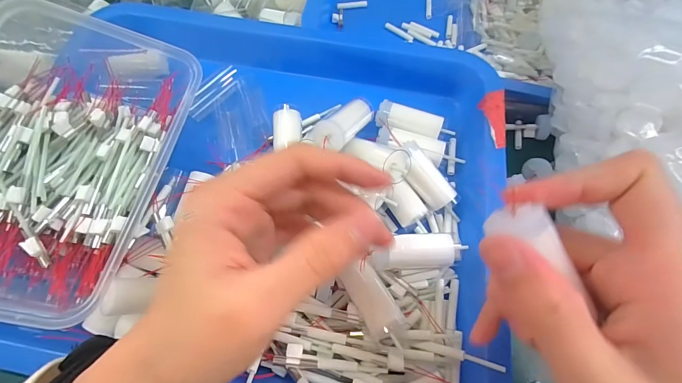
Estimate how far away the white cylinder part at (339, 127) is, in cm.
22.3
